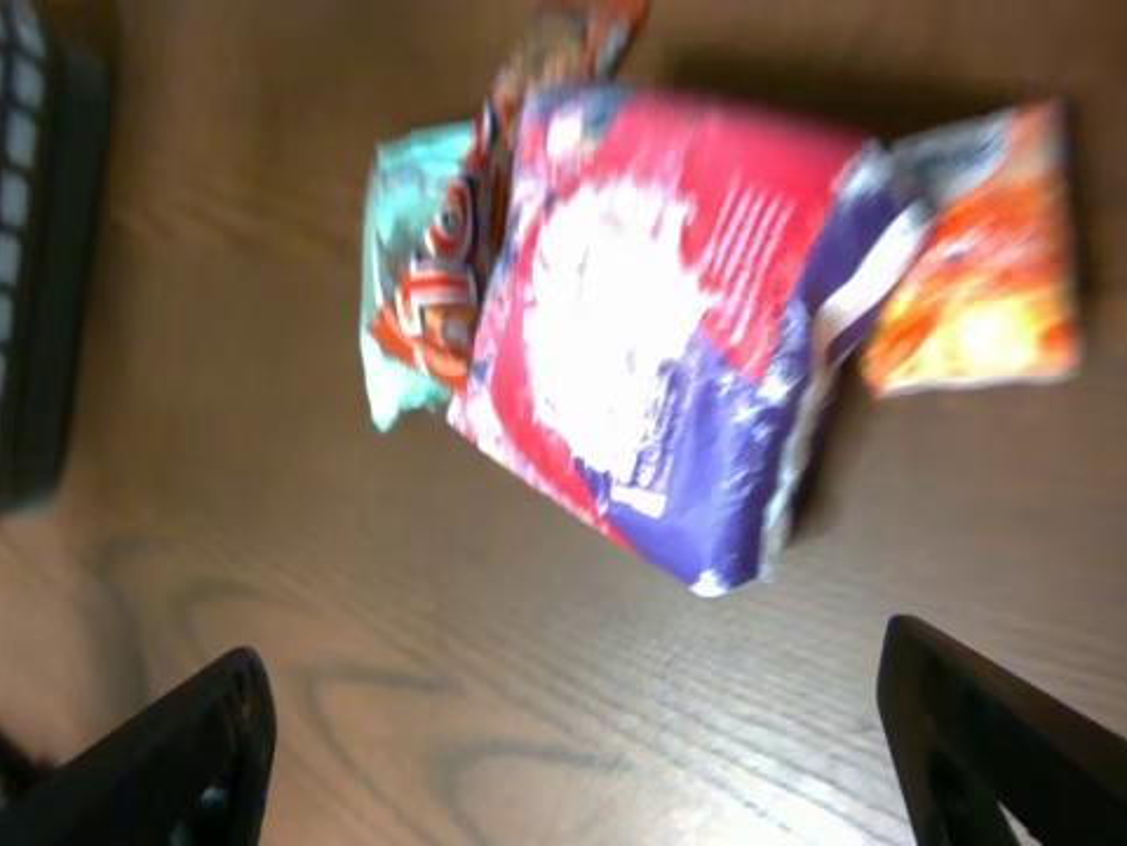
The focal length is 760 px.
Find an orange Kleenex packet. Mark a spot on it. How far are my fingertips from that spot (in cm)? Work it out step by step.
Where the fingertips would meet: at (552, 700), depth ≈ 9.5 cm
Orange Kleenex packet: at (975, 327), depth ≈ 20.0 cm
Ahead = object depth - fingertip depth = 20.0 - 9.5 = 10.5 cm
Right of the fingertips ≈ 11.2 cm
Down from the fingertips ≈ -5.9 cm
Total distance = sqrt(ahead^2 + right^2 + down^2) = sqrt(10.5^2 + 11.2^2 + (-5.9)^2) = 16.4 cm
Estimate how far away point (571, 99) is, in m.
0.234
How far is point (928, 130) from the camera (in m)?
0.239
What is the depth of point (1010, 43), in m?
0.227
